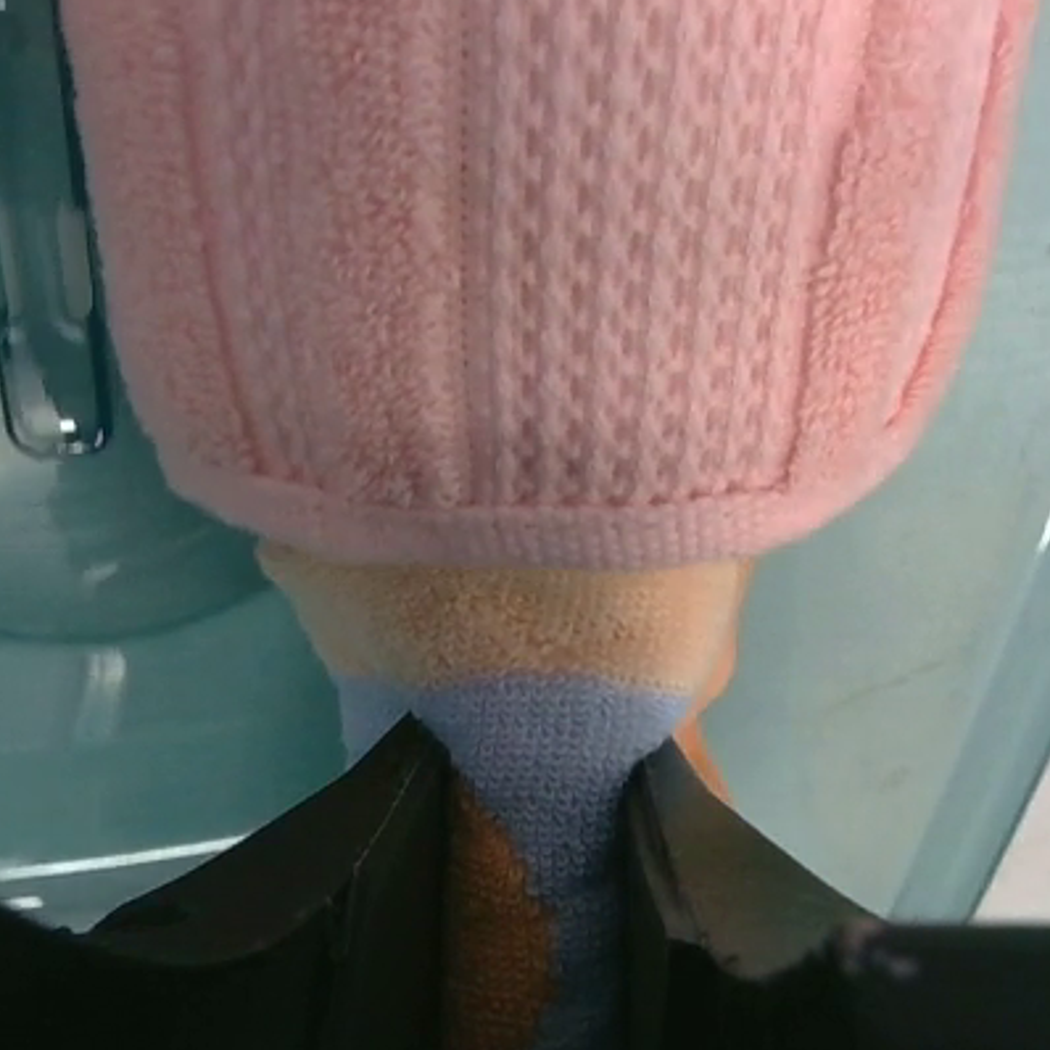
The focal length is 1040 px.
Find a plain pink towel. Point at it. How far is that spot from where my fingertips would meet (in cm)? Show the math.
Where the fingertips would meet: pixel (540, 722), depth ≈ 14.9 cm
Plain pink towel: pixel (576, 262), depth ≈ 9.3 cm
Ahead = object depth - fingertip depth = 9.3 - 14.9 = -5.6 cm
Right of the fingertips ≈ 0.5 cm
Down from the fingertips ≈ -4.8 cm
Total distance = √(ahead² + right² + down²) = √((-5.6)² + 0.5² + (-4.8)²) = 7.4 cm
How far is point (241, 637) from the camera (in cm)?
18.1
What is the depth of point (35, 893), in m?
0.19
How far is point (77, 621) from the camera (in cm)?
17.2
